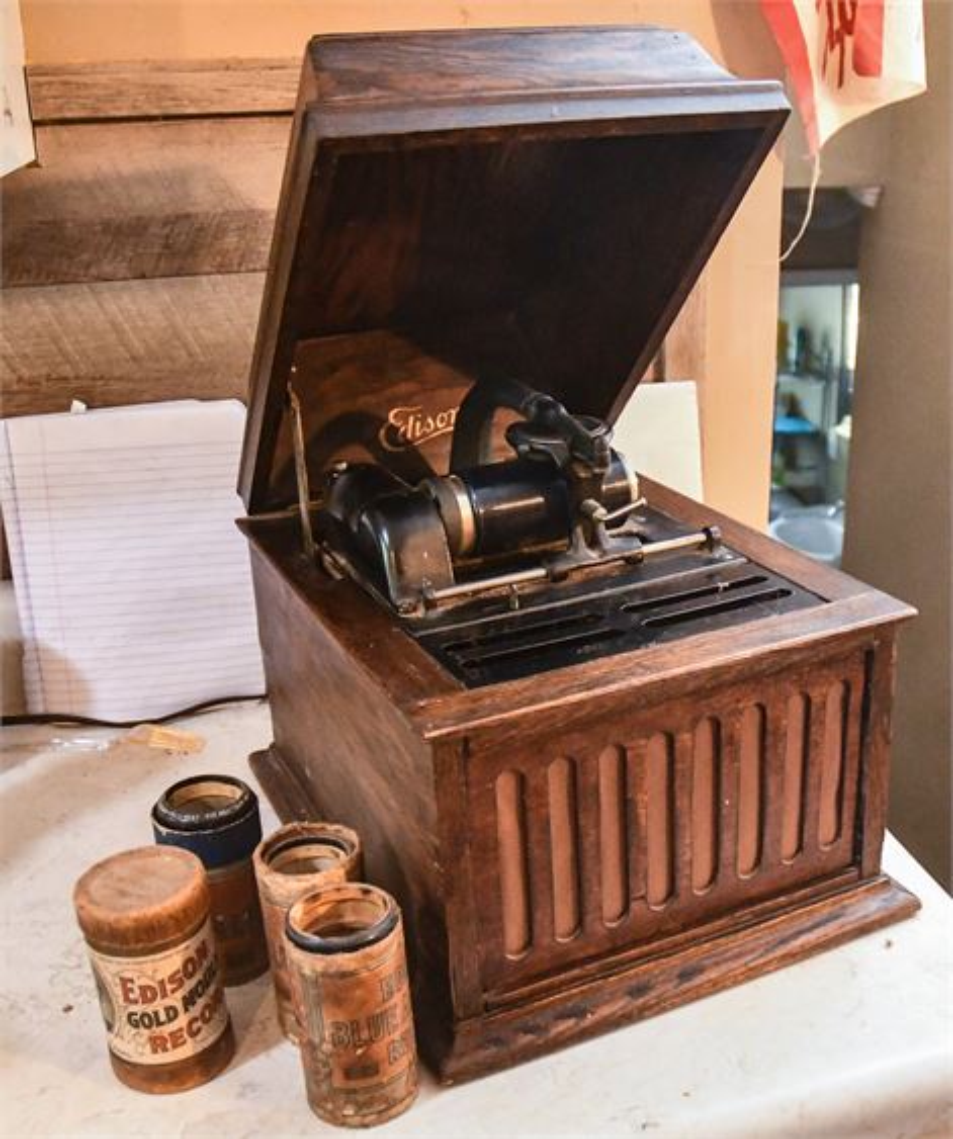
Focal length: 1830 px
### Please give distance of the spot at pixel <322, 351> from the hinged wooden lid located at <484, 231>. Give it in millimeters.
Estimated: 124 mm.

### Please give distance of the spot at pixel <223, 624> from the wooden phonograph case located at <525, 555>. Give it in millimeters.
Estimated: 344 mm.

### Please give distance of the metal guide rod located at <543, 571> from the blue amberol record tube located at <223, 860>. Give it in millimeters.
Estimated: 245 mm.

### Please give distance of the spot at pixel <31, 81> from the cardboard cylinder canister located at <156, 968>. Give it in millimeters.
Estimated: 653 mm.

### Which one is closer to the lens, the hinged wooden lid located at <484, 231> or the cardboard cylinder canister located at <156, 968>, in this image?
Closer: the cardboard cylinder canister

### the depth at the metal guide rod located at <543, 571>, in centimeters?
106.0 cm, roughly.

